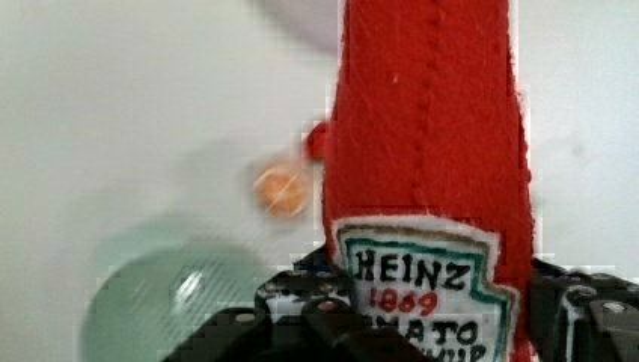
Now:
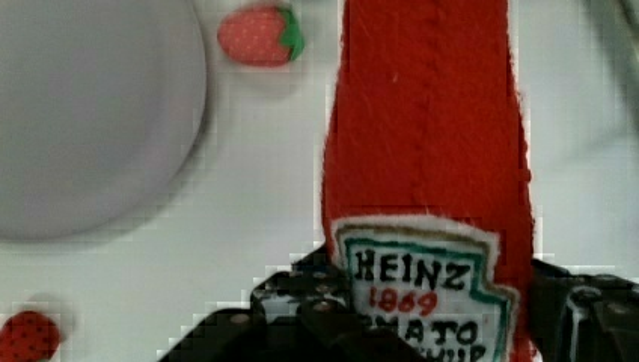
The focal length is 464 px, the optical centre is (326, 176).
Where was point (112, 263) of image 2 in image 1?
out of view
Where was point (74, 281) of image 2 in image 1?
out of view
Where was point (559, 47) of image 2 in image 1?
[255, 235]
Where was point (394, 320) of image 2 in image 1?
moved
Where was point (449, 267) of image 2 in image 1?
moved
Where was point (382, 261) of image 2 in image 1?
moved
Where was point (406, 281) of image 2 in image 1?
moved
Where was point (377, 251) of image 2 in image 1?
moved
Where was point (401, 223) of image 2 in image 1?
moved
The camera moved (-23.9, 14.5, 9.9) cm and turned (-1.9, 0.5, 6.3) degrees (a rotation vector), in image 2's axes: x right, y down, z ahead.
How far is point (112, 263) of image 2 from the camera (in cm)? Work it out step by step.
Match in image 1: out of view, so can't triangulate
Depth: about 34.6 cm
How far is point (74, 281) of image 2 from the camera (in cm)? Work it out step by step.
Match in image 1: out of view, so can't triangulate
Depth: about 34.6 cm
